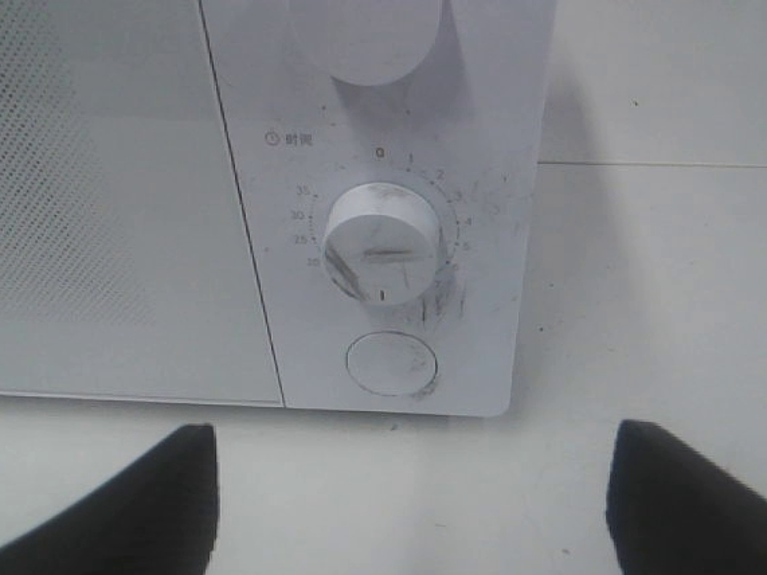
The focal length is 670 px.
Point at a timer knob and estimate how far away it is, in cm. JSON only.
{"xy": [382, 238], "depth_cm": 20.1}
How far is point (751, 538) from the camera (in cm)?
8.0
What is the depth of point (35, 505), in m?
0.27
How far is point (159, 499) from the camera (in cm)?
9.3
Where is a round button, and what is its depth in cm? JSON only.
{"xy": [391, 363], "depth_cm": 25.9}
